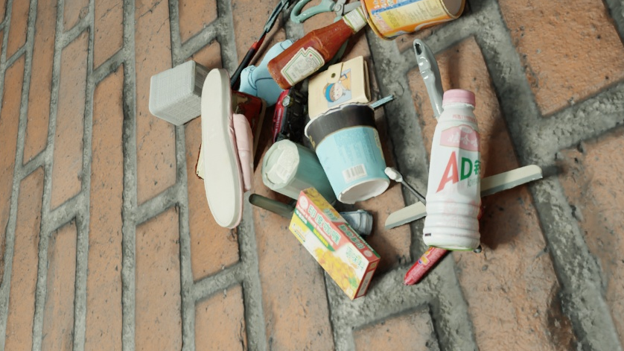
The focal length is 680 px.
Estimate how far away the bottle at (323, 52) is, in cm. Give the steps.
Edge pixels: (273, 79), (365, 16)
Real size ≈ 18.1 cm
Apparent size = sqrt((365 - 273)^2 + (79 - 16)^2) = 112 px
Distance = focal length * real size / apparent size = 680 * 18.1 / 112 = 109.9 cm
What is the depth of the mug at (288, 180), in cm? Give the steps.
Edge pixels: (261, 168), (335, 198)
Real size ≈ 12.4 cm
Apparent size = sqrt((335 - 261)^2 + (198 - 168)^2) = 80 px
Distance = focal length * real size / apparent size = 680 * 12.4 / 80 = 105.4 cm
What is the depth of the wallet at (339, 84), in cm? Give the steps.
Edge pixels: (308, 96), (369, 78)
Real size ≈ 10.4 cm
Apparent size = sqrt((369 - 308)^2 + (96 - 78)^2) = 64 px
Distance = focal length * real size / apparent size = 680 * 10.4 / 64 = 110.5 cm
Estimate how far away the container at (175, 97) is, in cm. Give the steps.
Edge pixels: (181, 63), (181, 125)
Real size ≈ 12.2 cm
Apparent size = 125 - 63 = 62 px
Distance = focal length * real size / apparent size = 680 * 12.2 / 62 = 133.8 cm
